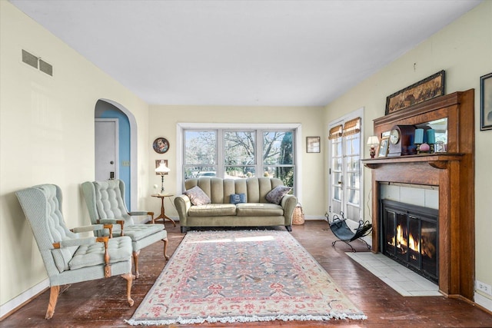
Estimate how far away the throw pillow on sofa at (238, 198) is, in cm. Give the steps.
Edges: (229, 199), (245, 198)
Real size ≈ 33.9 cm
Apparent size = √((245 - 229)² + (199 - 198)²) = 16 px
Focal length ≈ 270 px
Depth = focal length · real size / apparent size = 270 · 33.9 / 16 = 572.1 cm
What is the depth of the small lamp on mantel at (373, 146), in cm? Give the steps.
Edges: (369, 136), (374, 157)
Real size ≈ 31.1 cm
Apparent size = √((374 - 369)² + (157 - 136)²) = 22 px
Depth = focal length · real size / apparent size = 270 · 31.1 / 22 = 381.7 cm
